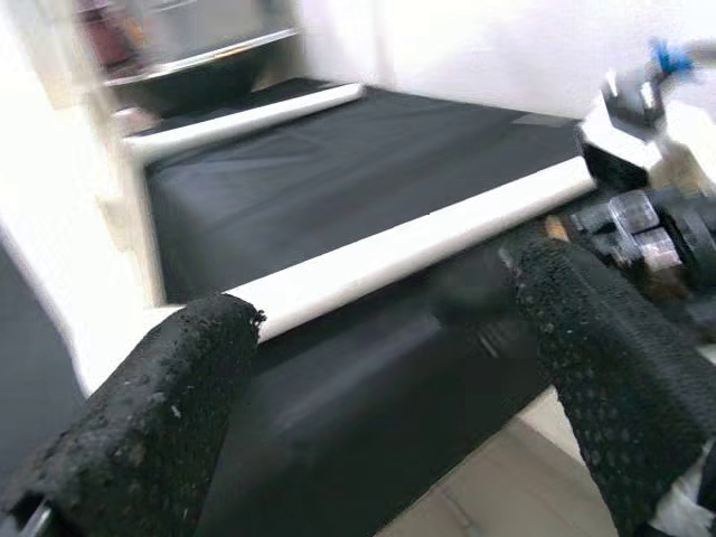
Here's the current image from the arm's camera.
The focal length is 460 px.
How far apart, point to point, are pixel (348, 248) and pixel (627, 162)? (in millimetres) Just the number.
174
Identify whichever of pixel (627, 162) and pixel (25, 329) lies farther from the camera.
pixel (25, 329)
How far is pixel (283, 452) from where the picture was taken? (in millimetres) Just the number.
246
